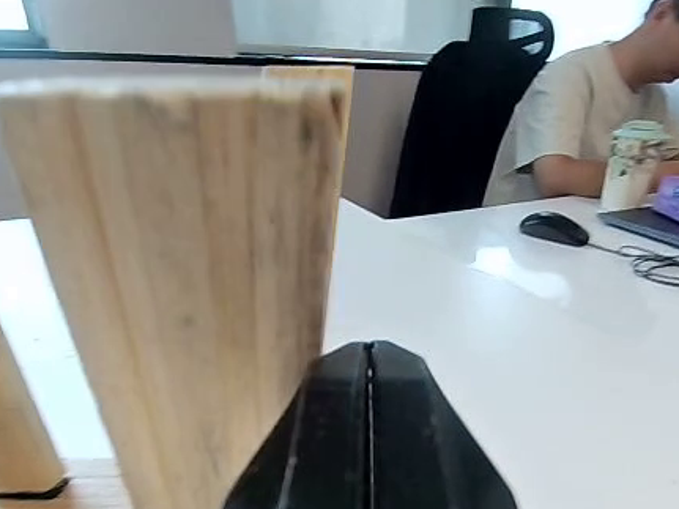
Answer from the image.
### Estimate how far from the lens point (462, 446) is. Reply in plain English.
0.062 metres from the camera.

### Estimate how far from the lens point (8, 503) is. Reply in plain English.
0.252 metres from the camera.

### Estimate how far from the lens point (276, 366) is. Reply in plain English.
0.093 metres from the camera.

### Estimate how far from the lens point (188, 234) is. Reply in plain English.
0.085 metres from the camera.

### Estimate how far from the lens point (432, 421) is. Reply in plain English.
0.065 metres from the camera.

